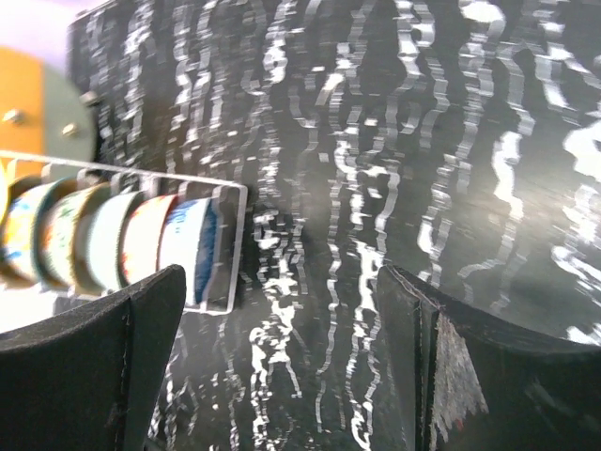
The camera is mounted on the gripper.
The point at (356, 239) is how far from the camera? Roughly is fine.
36 cm
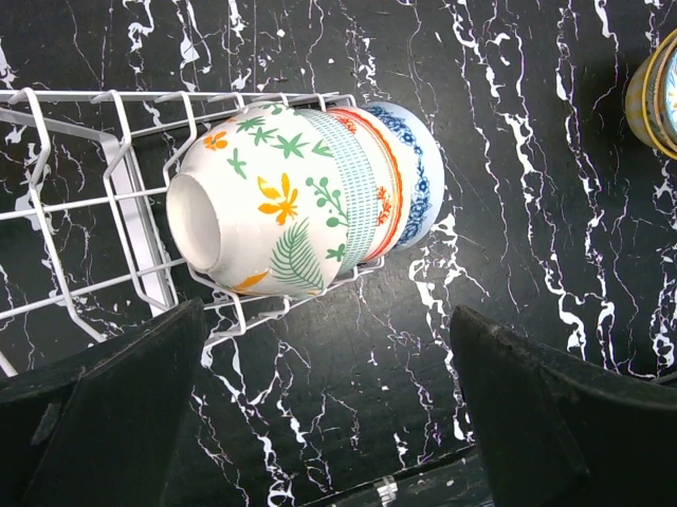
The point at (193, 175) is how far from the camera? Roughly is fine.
20 cm
